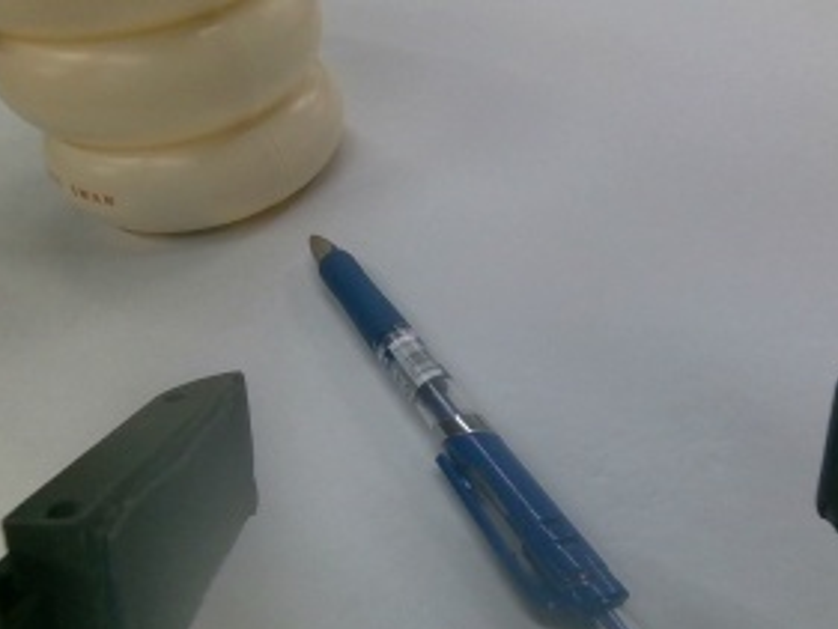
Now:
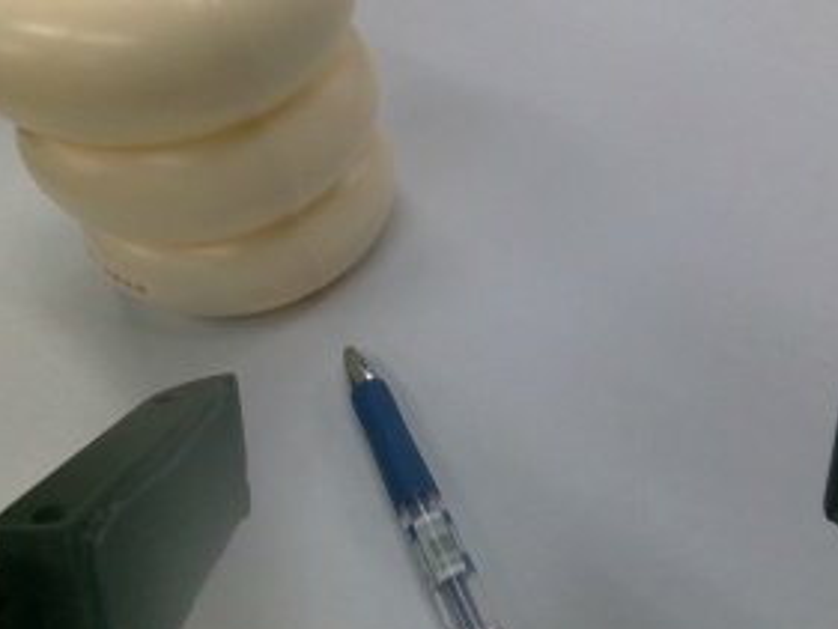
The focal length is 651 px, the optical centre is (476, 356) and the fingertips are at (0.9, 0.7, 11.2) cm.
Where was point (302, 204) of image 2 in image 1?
[262, 103]
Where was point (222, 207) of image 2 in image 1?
[184, 99]
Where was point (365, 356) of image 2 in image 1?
[330, 240]
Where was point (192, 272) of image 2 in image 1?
[155, 177]
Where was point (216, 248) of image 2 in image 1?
[178, 151]
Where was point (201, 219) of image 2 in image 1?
[164, 112]
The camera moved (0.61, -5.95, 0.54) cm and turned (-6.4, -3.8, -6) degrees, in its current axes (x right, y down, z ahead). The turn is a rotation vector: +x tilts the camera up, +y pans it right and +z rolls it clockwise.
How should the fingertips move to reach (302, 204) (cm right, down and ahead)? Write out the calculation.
Match in image 1: (262, 103)
Lens distortion: small
With the camera's turn undone = (262, 103) rotated by (6.4, 3.8, 6) degrees = (331, 1)
Disparity in y = 1 - 204 = -203 px
Pixels from centre = 1 - 356 = -355 px
Depth = (focal length · move down - pixels from centre · move ahead) / disparity = (651 · (-5.95) - (-355) · 0.54) / (-203) = (-3873.45 - (-191.7)) / (-203) = -3681.75 / (-203) = 18.1 cm
Right of the camera = (x - centre x) · depth / focal length = (302 - 476) · 18.1 / 651 = -4.8 cm
Down from the camera = (y - centre y) · depth / focal length = (204 - 356) · 18.1 / 651 = -4.2 cm
Offset = (right, down, depth) - fingertips = (-4.8, -4.2, 18.1) - (0.9, 0.7, 11.2) = (-5.7, -4.9, 6.9) cm
Between the fingers? no
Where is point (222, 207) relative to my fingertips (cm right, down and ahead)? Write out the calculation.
Match in image 1: (184, 99)
Lens distortion: small
With the camera's turn undone = (184, 99) rotated by (6.4, 3.8, 6) degrees = (253, -9)
Disparity in y = -9 - 207 = -216 px
Pixels from centre = -9 - 356 = -365 px
Depth = (focal length · move down - pixels from centre · move ahead) / disparity = (651 · (-5.95) - (-365) · 0.54) / (-216) = (-3873.45 - (-197.1)) / (-216) = -3676.35 / (-216) = 17.0 cm
Right of the camera = (x - centre x) · depth / focal length = (222 - 476) · 17.0 / 651 = -6.6 cm
Down from the camera = (y - centre y) · depth / focal length = (207 - 356) · 17.0 / 651 = -3.9 cm
Offset = (right, down, depth) - fingertips = (-6.6, -3.9, 17.0) - (0.9, 0.7, 11.2) = (-7.5, -4.6, 5.8) cm
Between the fingers? no
